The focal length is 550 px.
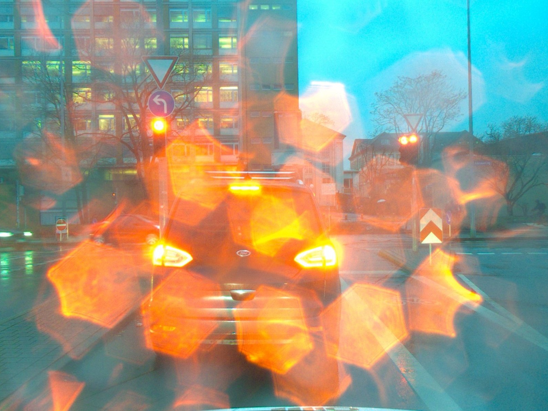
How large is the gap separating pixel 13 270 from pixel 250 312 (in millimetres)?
26396

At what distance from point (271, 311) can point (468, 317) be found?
859 centimetres

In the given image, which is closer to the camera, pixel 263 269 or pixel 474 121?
pixel 263 269

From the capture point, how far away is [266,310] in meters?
4.62

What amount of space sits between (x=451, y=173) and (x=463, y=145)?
630mm

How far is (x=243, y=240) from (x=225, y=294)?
46 cm

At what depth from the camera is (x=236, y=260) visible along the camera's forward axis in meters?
4.69

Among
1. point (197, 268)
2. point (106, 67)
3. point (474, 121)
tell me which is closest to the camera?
point (197, 268)

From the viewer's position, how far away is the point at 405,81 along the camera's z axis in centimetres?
1532

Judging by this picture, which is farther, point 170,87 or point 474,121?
point 474,121

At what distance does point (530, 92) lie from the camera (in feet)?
38.2

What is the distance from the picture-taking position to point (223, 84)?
501 inches

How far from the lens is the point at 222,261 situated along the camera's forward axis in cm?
469

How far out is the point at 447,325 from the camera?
12088mm

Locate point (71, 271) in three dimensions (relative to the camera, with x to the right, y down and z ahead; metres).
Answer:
(-10.39, 3.20, 28.60)

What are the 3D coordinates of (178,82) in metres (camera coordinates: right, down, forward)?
(-2.17, -2.66, 12.57)

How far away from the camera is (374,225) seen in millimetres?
12611

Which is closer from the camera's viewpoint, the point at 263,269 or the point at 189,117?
the point at 263,269

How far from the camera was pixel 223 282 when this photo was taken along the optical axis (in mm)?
4683

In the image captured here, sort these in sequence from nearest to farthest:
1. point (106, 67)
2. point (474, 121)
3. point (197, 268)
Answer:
1. point (197, 268)
2. point (106, 67)
3. point (474, 121)

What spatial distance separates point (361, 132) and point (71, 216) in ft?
60.9

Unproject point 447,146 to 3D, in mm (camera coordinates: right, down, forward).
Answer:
(3893, -1273, 12309)

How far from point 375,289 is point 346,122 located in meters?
5.21
